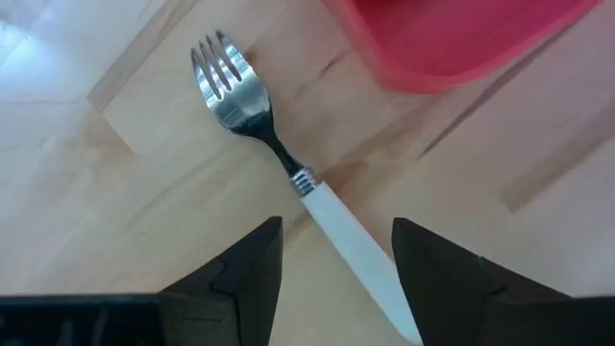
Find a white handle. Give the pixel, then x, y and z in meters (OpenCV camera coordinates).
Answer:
(348,236), at (0.016, 0.026, 0.131)

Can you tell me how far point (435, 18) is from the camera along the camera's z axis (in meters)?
0.127

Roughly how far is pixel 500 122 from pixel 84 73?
0.194 metres

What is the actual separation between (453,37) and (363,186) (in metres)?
0.072

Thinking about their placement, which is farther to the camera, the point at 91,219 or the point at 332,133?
the point at 91,219

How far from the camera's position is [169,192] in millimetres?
151

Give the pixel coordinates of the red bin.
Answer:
(461, 38)

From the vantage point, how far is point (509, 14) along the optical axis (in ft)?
0.404

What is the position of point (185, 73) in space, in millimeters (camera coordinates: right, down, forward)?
(-58, -48, 144)

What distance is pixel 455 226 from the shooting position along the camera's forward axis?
135 millimetres

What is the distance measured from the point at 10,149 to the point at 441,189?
0.709ft

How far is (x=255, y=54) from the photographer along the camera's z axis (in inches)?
5.48

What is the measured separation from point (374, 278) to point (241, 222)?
6.5cm

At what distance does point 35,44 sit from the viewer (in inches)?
6.04

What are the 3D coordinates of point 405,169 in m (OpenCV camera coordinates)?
(0.041, -0.003, 0.136)

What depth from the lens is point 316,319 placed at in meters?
0.148

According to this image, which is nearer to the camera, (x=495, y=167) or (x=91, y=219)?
(x=495, y=167)

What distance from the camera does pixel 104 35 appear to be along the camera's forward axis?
0.486 feet
